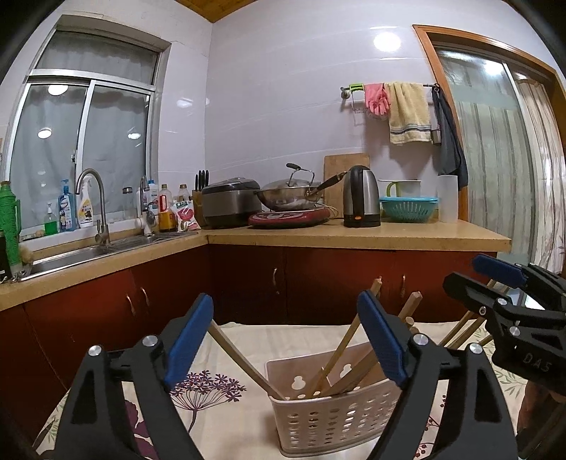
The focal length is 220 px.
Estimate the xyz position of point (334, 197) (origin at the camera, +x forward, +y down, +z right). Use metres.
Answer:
(1.102, -0.215, 0.265)

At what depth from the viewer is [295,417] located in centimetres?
15.0

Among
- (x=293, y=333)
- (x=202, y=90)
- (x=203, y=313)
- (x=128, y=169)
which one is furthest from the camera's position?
(x=202, y=90)

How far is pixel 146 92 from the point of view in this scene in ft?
3.537

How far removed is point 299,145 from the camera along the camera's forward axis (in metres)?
1.215

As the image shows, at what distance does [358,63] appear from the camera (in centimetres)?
93.1

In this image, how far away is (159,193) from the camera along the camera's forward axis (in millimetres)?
1070

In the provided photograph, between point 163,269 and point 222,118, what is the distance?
49.66 inches

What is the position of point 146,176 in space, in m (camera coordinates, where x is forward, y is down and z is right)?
(1.227, -0.427, -0.941)

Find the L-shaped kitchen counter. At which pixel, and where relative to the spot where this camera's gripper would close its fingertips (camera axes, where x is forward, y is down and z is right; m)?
(354, 237), offset (0.483, -0.037, 0.206)

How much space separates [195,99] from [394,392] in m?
1.951

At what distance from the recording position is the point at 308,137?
3.871ft

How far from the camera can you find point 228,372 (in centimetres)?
35.8

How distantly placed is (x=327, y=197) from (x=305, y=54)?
3.324 feet

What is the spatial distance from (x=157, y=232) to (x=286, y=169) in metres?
0.840

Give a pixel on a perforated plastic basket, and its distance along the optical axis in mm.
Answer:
(329, 414), 151 mm

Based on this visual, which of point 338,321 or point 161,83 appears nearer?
point 338,321

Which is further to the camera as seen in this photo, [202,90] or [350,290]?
[202,90]

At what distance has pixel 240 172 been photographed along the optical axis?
4.681ft
